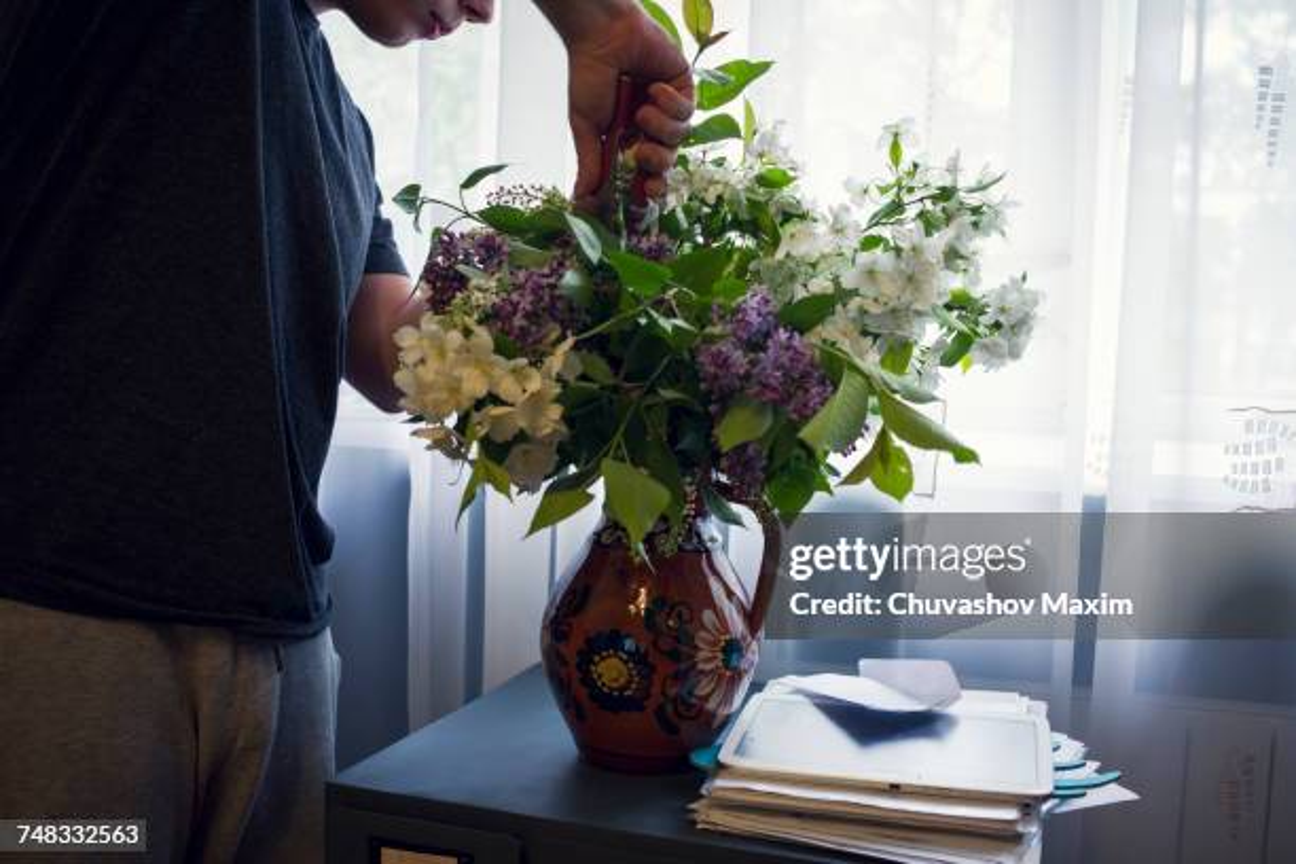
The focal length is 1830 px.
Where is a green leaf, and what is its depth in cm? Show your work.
Pixel: (920, 428)
Opposite edges: (877, 399), (979, 460)
Size in the image = √((979 − 877)² + (460 − 399)²) = 119 px
Actual size ≈ 9.6 cm
Distance from the camera = focal length × actual size ÷ size in the image = 1830 × 9.6 ÷ 119 = 147.6 cm
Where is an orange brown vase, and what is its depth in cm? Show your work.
Pixel: (653, 646)
Opposite edges: (585, 757), (763, 519)
Size in the image = √((763 − 585)² + (757 − 519)²) = 297 px
Actual size ≈ 27.1 cm
Distance from the camera = focal length × actual size ÷ size in the image = 1830 × 27.1 ÷ 297 = 167.0 cm
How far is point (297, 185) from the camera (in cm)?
176.9
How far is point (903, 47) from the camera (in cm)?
219.2
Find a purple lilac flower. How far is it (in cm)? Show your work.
Pixel: (536, 306)
Opposite edges: (513, 339), (566, 259)
Size in the image = √((566 − 513)² + (339 − 259)²) = 96 px
Actual size ≈ 7.9 cm
Distance from the camera = focal length × actual size ÷ size in the image = 1830 × 7.9 ÷ 96 = 150.6 cm
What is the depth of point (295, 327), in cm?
177.7
